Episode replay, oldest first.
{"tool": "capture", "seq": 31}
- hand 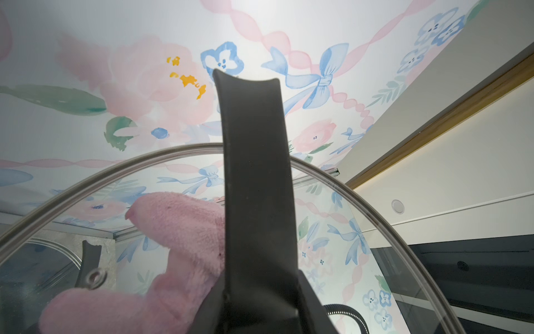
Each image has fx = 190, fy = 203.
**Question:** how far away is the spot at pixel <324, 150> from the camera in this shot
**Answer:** approx. 68.3 cm

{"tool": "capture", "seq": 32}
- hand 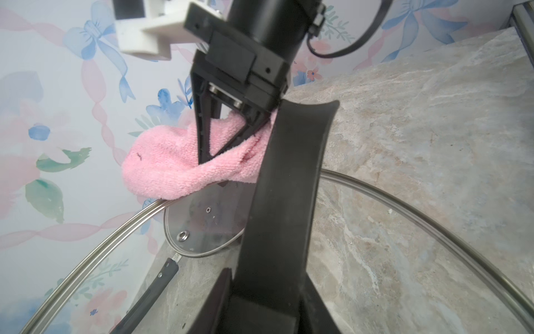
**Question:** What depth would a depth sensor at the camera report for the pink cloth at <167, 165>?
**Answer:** approx. 17.5 cm

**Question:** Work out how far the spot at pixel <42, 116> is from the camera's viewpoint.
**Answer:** approx. 37.0 cm

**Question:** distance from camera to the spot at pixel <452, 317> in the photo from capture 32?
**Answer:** approx. 20.8 cm

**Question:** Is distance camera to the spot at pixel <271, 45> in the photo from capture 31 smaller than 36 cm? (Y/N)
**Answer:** Y

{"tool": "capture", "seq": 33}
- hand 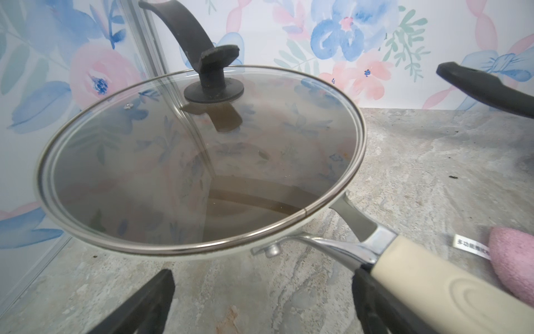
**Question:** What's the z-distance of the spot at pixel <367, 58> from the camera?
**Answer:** approx. 37.6 cm

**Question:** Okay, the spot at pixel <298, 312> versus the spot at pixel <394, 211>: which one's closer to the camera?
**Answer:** the spot at pixel <298, 312>

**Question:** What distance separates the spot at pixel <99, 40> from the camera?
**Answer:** approx. 30.5 cm

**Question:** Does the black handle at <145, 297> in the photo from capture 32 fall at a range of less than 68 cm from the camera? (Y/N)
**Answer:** Y

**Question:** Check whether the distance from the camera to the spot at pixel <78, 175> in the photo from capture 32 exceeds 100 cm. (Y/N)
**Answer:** N

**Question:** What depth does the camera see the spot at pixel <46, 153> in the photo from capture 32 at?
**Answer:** approx. 37.5 cm

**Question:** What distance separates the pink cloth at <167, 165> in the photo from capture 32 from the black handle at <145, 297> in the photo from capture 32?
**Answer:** approx. 27.4 cm

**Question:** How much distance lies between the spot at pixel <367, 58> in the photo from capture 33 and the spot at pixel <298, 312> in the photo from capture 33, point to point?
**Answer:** approx. 43.0 cm

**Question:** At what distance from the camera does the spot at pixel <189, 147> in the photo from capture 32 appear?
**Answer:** approx. 17.3 cm

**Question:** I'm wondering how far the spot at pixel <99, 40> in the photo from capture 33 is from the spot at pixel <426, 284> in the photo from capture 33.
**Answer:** approx. 47.4 cm

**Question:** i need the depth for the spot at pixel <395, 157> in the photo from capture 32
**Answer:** approx. 33.3 cm

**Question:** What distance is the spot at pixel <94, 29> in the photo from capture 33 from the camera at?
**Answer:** approx. 29.6 cm

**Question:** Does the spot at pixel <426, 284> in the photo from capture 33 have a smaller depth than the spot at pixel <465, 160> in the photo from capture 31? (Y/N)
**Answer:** Y

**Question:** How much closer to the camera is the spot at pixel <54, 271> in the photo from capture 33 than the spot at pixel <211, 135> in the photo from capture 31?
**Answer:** 20.7 cm

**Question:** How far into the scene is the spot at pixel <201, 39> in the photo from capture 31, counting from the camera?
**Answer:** approx. 22.4 cm

